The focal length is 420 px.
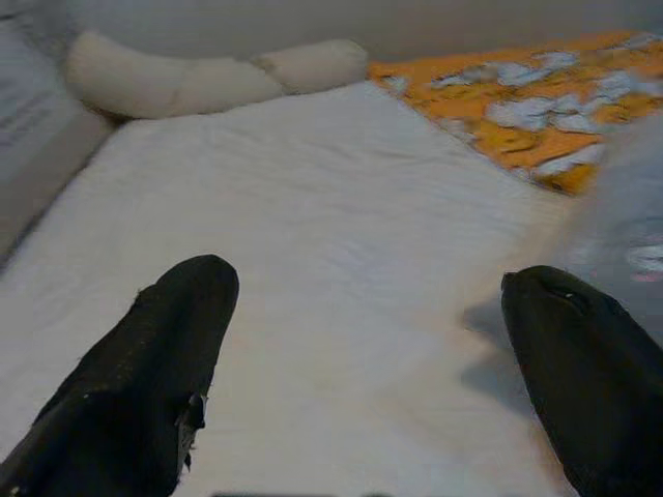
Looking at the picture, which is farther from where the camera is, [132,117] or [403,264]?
[132,117]

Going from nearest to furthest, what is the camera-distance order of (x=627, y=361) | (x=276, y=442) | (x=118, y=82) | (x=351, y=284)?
(x=627, y=361), (x=276, y=442), (x=351, y=284), (x=118, y=82)

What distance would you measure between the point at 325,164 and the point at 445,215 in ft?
0.844

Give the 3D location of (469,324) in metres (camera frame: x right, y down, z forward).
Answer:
(0.093, 0.053, 0.293)

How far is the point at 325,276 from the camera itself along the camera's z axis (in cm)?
47.3

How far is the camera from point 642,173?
33.0cm

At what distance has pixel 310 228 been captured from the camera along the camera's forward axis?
0.559m

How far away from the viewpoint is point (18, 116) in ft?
2.255

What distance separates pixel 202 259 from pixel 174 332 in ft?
0.102

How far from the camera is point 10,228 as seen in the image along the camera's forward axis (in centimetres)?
58.0

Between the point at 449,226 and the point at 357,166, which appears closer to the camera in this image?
the point at 449,226

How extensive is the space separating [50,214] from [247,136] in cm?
37.9

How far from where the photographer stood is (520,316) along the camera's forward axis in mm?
93

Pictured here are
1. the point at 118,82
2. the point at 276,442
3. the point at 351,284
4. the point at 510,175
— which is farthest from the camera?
the point at 118,82

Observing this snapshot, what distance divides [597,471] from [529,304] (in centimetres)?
3.2

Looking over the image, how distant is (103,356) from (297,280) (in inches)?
16.19

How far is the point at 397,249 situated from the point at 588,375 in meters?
0.431

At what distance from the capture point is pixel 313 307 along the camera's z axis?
0.435 meters

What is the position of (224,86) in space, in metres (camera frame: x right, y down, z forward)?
(-0.273, -0.395, 1.020)

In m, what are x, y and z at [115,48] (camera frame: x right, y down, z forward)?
(-0.518, -0.470, 0.977)

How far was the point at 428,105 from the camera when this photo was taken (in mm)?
875

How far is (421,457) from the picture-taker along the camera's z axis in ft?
0.983
